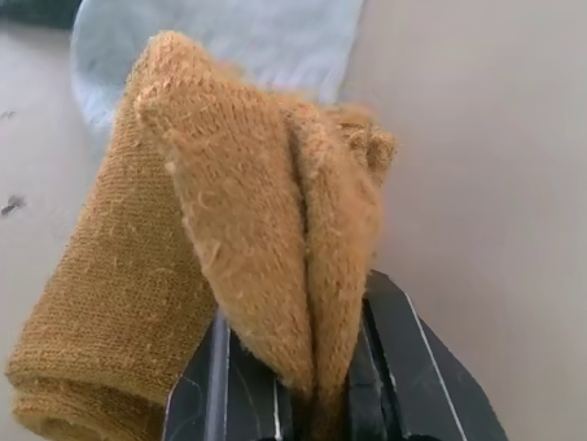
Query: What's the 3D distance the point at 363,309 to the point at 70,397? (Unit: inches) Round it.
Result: 2 in
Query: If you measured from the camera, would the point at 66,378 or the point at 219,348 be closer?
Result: the point at 219,348
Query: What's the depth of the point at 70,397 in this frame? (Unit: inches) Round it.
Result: 3 in
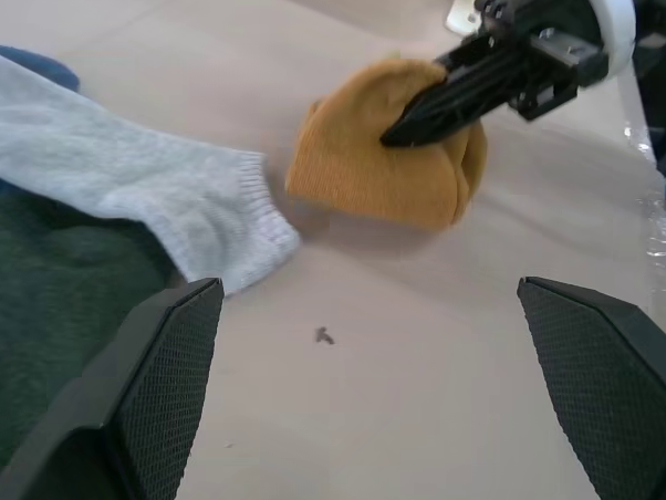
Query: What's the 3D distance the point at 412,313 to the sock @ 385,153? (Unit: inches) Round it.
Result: 3 in
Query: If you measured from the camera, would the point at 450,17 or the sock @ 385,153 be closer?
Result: the sock @ 385,153
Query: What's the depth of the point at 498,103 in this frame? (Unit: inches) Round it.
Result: 8 in
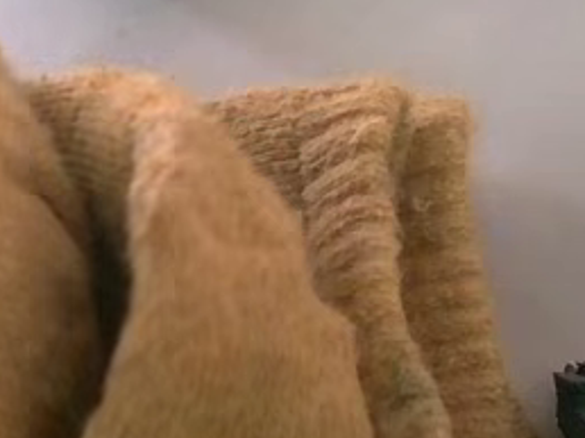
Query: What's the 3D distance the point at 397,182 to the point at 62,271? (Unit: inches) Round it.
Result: 2 in
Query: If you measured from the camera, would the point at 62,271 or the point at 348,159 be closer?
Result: the point at 62,271
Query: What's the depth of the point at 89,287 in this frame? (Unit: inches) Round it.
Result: 3 in
